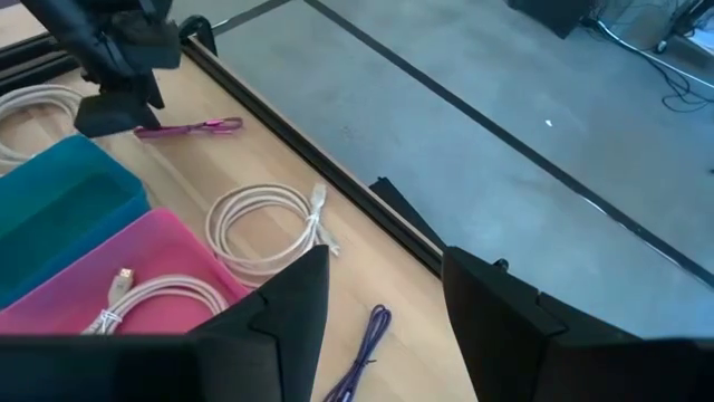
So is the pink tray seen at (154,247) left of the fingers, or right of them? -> left
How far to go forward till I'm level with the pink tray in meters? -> about 0.301 m
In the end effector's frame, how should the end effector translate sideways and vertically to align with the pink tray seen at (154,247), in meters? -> left by 0.261 m, down by 0.158 m
